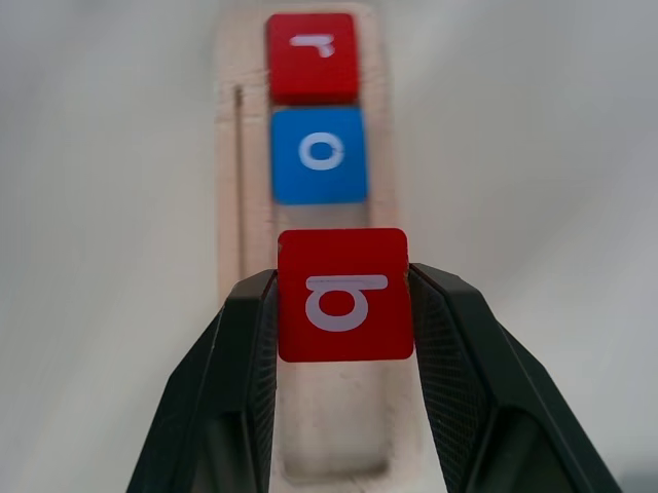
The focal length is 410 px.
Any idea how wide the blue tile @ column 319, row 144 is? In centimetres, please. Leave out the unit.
2.8
